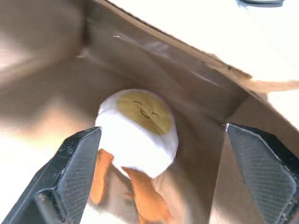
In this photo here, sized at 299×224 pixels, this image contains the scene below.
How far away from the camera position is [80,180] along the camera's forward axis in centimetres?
7.6

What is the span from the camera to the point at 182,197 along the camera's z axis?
0.470 feet

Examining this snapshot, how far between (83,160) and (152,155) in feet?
0.24

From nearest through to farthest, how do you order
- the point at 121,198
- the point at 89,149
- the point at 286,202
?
the point at 286,202, the point at 89,149, the point at 121,198

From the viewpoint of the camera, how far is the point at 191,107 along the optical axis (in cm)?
20.9

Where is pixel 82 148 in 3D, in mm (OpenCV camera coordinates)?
(-27, 16, 79)

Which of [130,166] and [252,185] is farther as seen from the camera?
[130,166]

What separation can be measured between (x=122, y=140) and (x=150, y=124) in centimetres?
2.9

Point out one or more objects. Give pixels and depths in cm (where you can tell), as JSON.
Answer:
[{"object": "egg toy", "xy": [139, 128], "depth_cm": 14.2}, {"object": "paper bag", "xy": [196, 117]}]

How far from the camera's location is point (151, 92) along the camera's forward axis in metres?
0.19

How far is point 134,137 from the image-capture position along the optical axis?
140mm

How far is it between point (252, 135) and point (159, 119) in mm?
90

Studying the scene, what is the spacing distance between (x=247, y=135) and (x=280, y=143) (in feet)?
0.05

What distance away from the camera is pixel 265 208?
0.07 metres

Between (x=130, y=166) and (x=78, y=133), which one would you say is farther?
(x=130, y=166)

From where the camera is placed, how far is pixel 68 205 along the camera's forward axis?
0.217 feet

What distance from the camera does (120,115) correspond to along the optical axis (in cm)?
14.2

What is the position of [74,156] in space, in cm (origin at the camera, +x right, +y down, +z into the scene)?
(-2.8, 1.7, 7.1)
